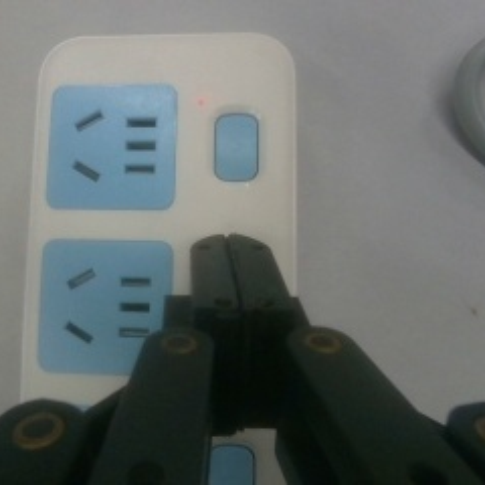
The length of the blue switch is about 1.8 centimeters.
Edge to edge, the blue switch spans 1.1 centimeters.
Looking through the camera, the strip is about 11.9 centimeters away.
